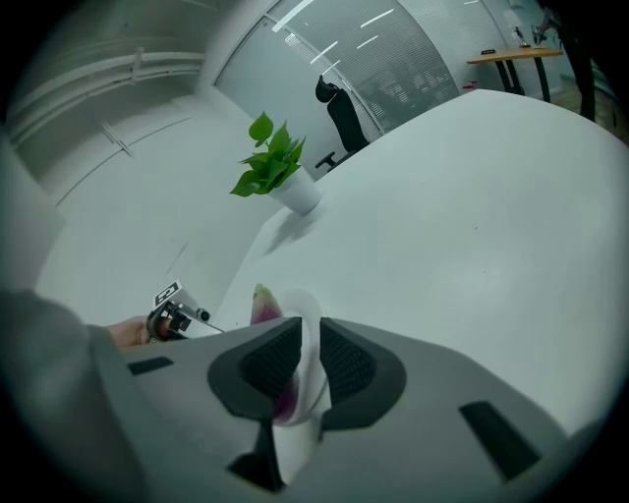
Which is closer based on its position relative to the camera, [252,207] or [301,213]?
[301,213]

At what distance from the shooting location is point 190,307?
8.21 inches

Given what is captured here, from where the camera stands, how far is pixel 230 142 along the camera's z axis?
1.42 metres

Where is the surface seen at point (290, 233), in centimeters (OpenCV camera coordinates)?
(-5.5, -3.3, 35.3)

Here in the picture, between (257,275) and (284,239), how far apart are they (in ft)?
0.37

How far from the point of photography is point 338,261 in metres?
0.18

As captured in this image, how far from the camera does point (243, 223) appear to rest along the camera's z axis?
1291mm

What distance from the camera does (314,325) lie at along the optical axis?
0.14 metres

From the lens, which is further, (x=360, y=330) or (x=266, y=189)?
(x=266, y=189)

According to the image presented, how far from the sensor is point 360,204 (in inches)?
8.57

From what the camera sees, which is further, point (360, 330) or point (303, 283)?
point (303, 283)

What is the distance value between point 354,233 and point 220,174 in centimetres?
160.1

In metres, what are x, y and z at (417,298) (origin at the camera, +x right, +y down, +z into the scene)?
(0.077, 0.038, 0.093)

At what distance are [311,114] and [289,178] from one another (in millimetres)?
1820

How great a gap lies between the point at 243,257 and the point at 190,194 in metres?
0.73

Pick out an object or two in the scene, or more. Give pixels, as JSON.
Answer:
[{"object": "plate", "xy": [302, 305]}, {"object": "eggplant", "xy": [262, 307]}]

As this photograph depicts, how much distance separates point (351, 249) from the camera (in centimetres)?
17.6

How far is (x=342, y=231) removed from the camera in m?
0.21
